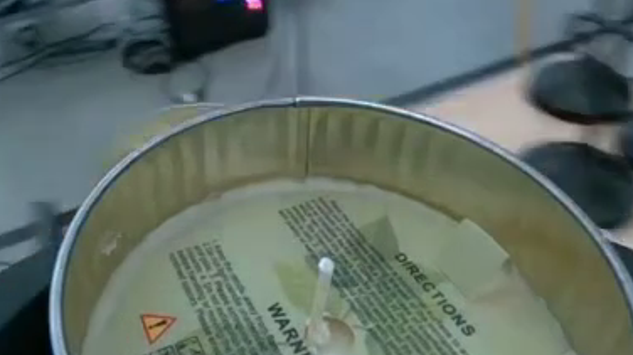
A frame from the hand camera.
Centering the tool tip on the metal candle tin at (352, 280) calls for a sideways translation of 0.008 metres right.
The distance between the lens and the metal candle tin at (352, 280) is 0.100 metres.
